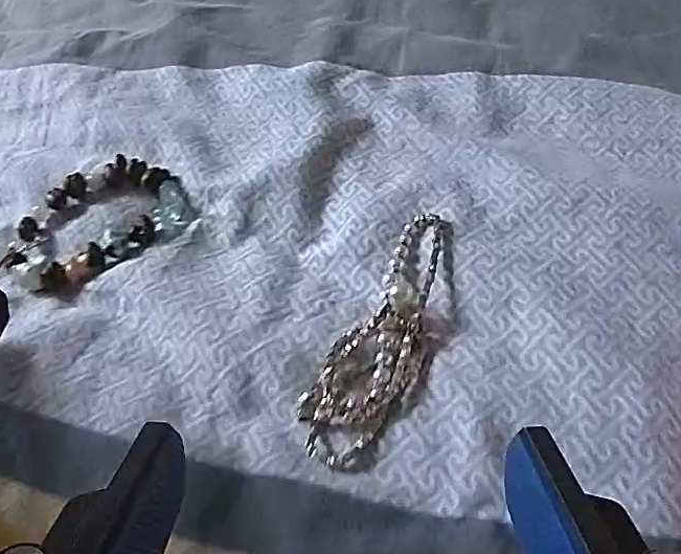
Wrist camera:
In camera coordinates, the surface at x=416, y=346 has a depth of 19.2 centimeters.
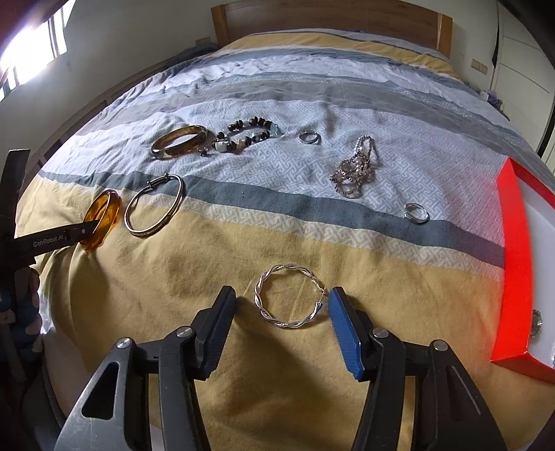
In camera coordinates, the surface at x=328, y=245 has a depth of 13.2 centimeters.
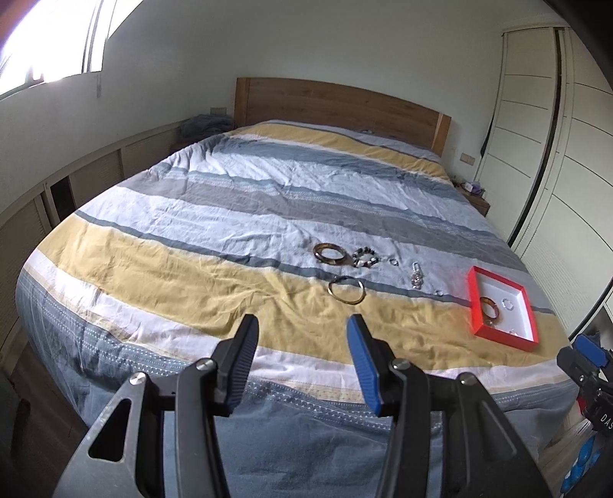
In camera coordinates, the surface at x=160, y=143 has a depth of 147.3 centimeters.
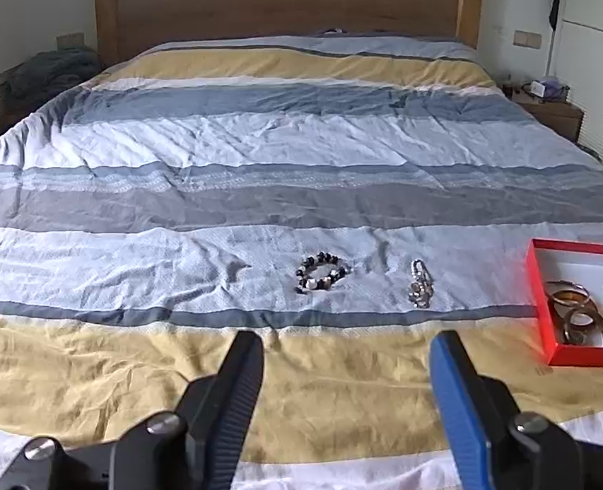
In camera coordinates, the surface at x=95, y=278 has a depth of 54.7 centimeters.
